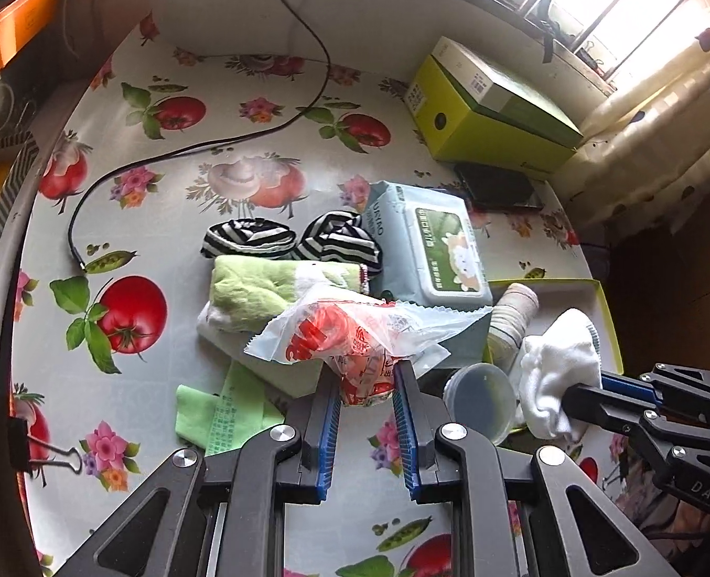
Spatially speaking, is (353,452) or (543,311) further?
(543,311)

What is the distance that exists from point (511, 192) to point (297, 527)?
502 mm

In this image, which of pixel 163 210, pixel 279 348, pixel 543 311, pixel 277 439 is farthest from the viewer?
pixel 543 311

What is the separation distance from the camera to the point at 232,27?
0.327 meters

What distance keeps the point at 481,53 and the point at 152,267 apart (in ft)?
1.832

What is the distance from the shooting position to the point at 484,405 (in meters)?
0.231

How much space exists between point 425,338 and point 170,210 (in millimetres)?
270

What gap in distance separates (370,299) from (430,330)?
0.083ft

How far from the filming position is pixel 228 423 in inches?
8.17

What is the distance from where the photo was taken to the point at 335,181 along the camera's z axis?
341 mm

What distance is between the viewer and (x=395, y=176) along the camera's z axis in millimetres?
377

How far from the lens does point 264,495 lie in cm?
5.8

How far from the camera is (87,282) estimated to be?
0.706 feet

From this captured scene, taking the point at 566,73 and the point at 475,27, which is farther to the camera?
the point at 566,73

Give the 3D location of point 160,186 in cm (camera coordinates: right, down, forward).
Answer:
(-19.7, -10.3, 27.2)

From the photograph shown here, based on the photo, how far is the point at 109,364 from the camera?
0.202 m

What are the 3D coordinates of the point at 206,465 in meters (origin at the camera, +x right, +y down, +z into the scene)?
(-0.040, 0.047, 0.070)

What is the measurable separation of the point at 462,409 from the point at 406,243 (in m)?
0.140

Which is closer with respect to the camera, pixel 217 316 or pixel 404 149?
pixel 217 316

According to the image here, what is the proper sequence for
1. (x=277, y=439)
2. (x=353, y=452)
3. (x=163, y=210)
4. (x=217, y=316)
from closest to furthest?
1. (x=277, y=439)
2. (x=217, y=316)
3. (x=353, y=452)
4. (x=163, y=210)

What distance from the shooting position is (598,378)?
12.5cm

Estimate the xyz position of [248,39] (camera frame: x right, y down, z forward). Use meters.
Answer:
(-0.162, -0.370, 0.354)

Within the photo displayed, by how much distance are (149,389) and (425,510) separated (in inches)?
10.09
